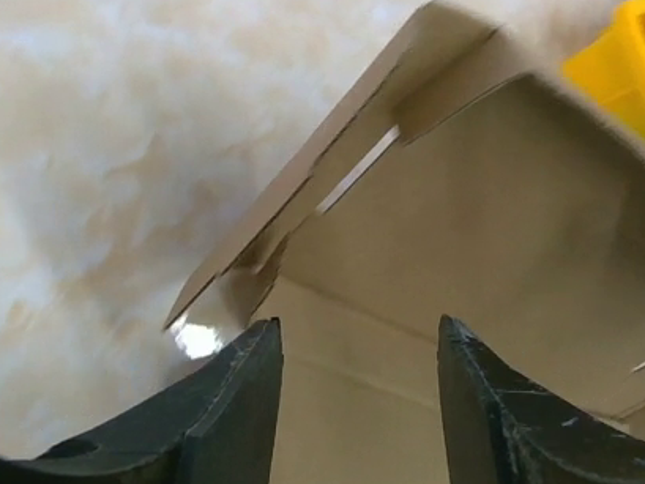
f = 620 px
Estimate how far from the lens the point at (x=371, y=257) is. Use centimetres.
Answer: 24.6 centimetres
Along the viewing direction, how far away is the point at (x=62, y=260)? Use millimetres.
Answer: 212 millimetres
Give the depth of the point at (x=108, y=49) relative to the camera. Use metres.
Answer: 0.240 metres
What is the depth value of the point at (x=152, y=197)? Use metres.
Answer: 0.235 metres
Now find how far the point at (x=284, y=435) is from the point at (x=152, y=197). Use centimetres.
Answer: 10.4 centimetres
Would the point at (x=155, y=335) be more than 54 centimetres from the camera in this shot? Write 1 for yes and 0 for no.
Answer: 0
